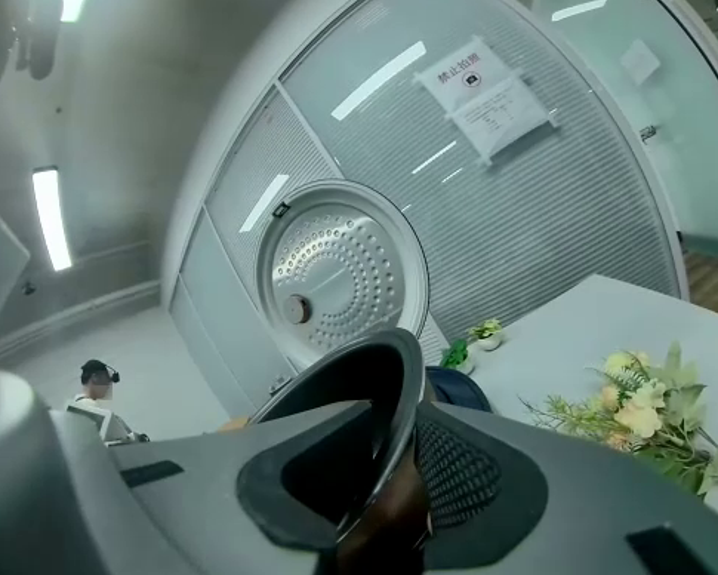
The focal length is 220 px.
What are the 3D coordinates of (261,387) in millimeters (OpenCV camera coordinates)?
(-903, 892, 1877)

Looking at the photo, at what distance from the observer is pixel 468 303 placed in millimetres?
849

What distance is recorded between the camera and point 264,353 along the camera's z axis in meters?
1.670

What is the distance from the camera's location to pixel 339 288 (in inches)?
11.41

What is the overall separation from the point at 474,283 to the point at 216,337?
2296mm

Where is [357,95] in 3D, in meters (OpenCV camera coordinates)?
(-0.033, -0.862, 0.832)

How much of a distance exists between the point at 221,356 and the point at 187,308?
0.725 meters

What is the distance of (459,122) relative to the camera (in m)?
0.672

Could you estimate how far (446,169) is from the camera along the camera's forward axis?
759 mm

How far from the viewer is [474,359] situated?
53.1 cm

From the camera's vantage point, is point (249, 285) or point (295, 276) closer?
point (295, 276)

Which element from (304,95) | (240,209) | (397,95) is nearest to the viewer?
(397,95)

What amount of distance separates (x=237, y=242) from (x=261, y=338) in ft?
2.348

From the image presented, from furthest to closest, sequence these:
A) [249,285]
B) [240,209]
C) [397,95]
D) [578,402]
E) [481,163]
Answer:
1. [249,285]
2. [240,209]
3. [397,95]
4. [481,163]
5. [578,402]

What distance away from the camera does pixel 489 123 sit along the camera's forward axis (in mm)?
622

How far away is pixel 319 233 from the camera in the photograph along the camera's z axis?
0.289 m

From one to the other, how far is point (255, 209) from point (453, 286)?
122.0 cm

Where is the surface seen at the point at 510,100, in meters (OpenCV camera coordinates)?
(0.520, -0.695, 0.554)

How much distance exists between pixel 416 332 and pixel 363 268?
0.325 feet

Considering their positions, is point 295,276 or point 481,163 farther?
point 481,163

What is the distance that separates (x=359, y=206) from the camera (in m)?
0.255

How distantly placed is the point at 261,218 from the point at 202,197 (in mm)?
788

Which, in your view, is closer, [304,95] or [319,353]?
[319,353]
